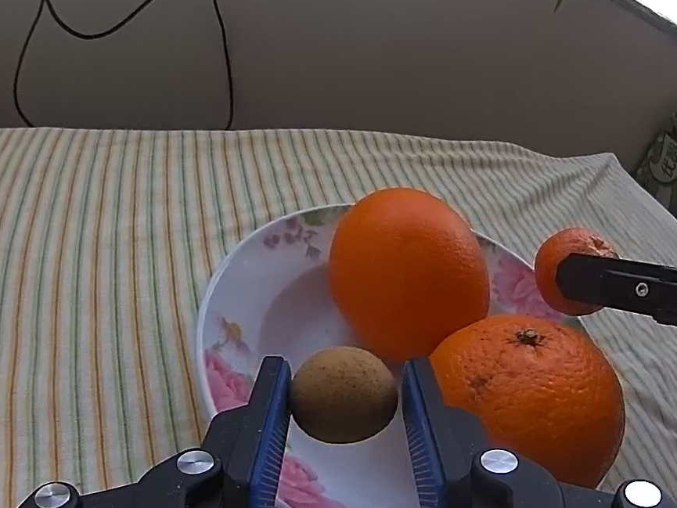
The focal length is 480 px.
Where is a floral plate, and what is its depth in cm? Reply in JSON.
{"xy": [270, 304], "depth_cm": 19.9}
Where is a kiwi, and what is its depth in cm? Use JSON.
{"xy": [345, 394], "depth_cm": 10.6}
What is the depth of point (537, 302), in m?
0.233
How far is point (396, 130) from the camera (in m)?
0.606
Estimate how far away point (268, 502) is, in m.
0.076
